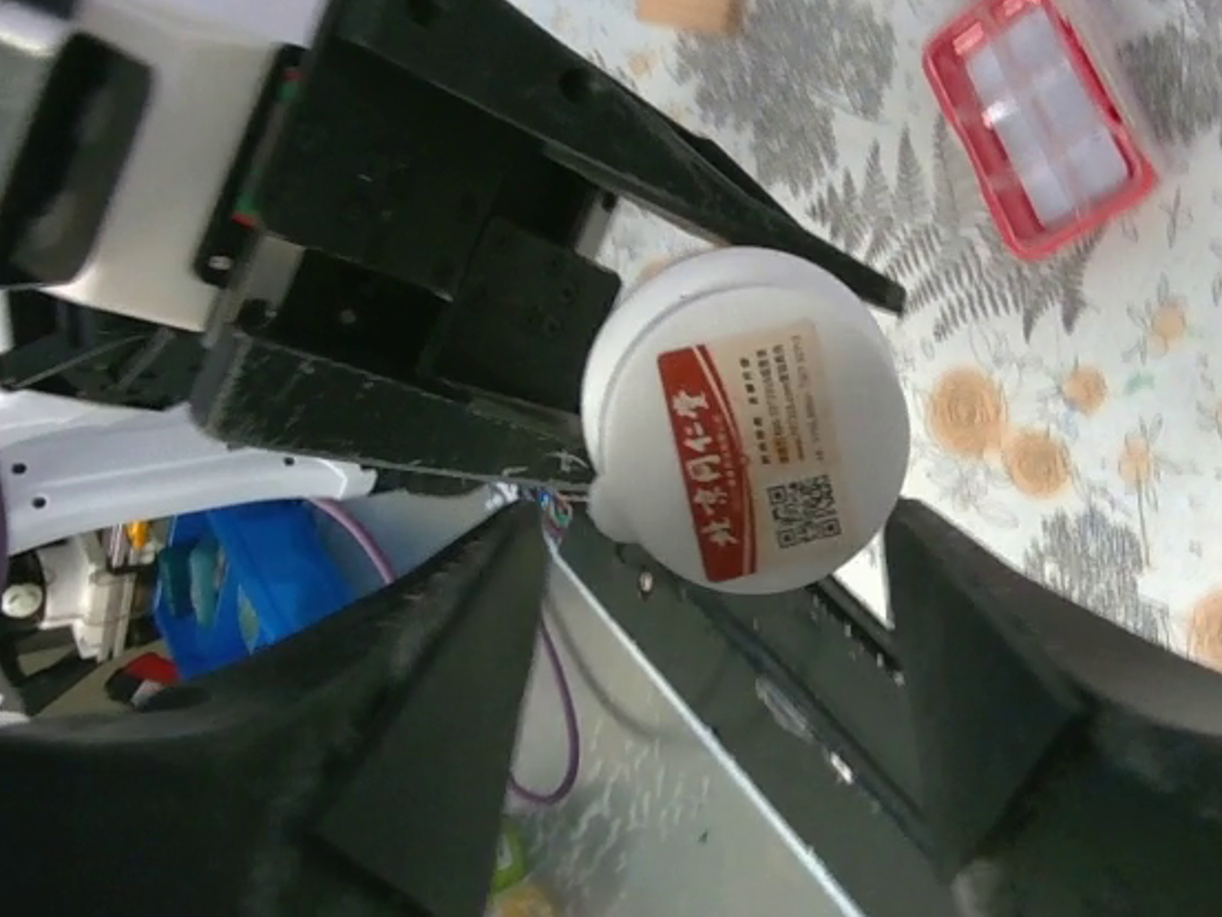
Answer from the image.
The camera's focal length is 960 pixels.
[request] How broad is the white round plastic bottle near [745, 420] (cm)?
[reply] about 4.2 centimeters
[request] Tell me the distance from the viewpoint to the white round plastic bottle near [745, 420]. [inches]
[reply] about 4.8 inches
